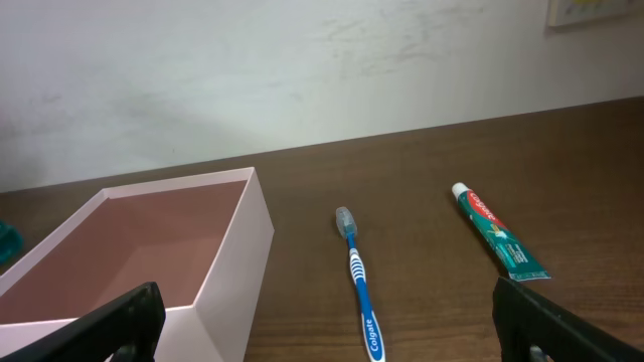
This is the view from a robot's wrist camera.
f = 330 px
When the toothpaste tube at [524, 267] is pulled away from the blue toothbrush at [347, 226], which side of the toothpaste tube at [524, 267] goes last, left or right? left
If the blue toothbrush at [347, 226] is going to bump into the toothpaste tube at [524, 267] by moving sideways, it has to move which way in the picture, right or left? right
